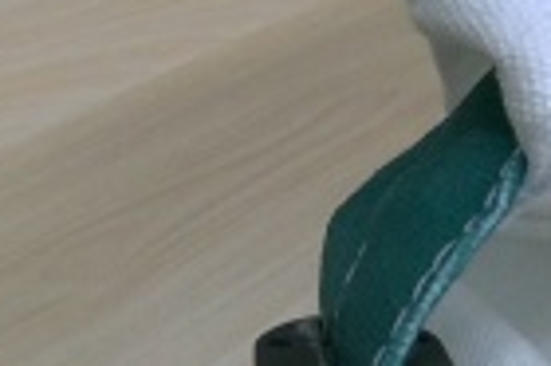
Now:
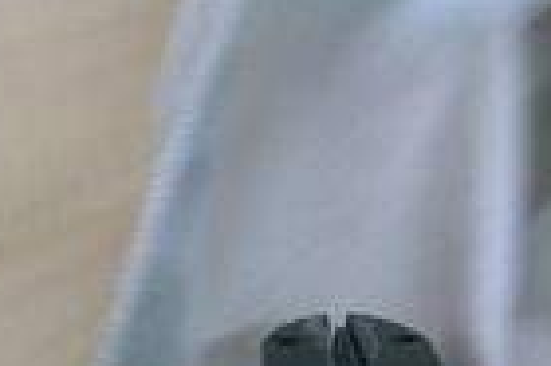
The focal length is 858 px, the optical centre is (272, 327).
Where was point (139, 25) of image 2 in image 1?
out of view
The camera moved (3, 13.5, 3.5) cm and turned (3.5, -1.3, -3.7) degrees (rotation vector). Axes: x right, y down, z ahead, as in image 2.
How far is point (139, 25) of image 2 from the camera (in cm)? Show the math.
Match in image 1: out of view, so can't triangulate
Estimated depth ~ 20.7 cm
